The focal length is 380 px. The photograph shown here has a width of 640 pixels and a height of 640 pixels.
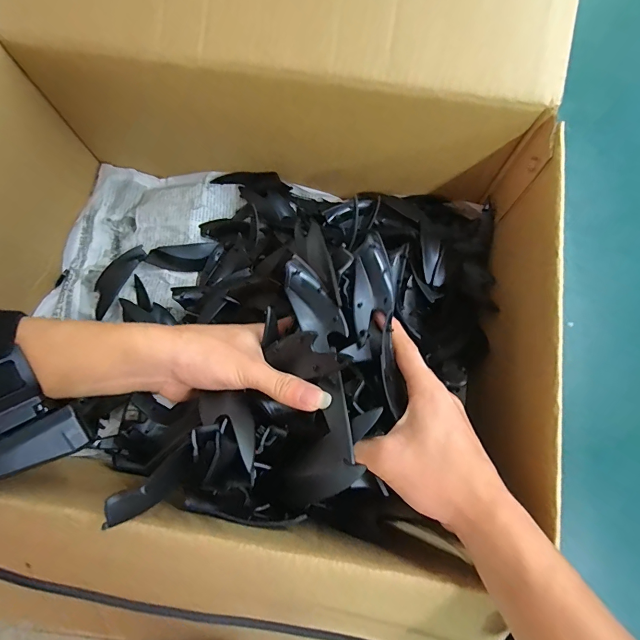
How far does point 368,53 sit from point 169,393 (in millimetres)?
319

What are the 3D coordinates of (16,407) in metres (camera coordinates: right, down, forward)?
(-0.196, 0.057, 0.246)

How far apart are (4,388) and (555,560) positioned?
0.322 meters

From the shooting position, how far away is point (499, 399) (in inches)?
12.80

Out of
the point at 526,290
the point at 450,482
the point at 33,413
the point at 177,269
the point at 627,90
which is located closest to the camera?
the point at 450,482

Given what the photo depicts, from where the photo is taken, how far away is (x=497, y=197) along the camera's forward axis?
1.362ft

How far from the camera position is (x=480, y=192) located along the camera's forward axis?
1.411ft

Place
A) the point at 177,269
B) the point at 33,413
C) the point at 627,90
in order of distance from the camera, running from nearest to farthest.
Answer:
the point at 33,413 < the point at 177,269 < the point at 627,90

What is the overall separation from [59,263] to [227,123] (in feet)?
0.851

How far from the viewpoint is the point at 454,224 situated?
1.515 feet

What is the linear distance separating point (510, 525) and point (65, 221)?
0.528 meters

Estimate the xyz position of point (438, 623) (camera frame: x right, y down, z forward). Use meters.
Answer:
(0.077, 0.197, 0.247)

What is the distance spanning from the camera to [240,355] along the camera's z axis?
0.270m

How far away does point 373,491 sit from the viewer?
27.2cm

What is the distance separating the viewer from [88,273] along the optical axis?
0.459 metres

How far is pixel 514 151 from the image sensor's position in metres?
0.369

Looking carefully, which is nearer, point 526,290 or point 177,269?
point 526,290

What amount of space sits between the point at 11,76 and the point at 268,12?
0.247 metres

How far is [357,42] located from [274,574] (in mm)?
408

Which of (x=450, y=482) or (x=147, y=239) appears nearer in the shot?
(x=450, y=482)

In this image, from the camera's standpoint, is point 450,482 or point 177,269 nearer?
point 450,482

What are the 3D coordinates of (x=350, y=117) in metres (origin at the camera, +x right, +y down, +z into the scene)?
(0.029, -0.191, 0.359)

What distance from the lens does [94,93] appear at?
395 mm
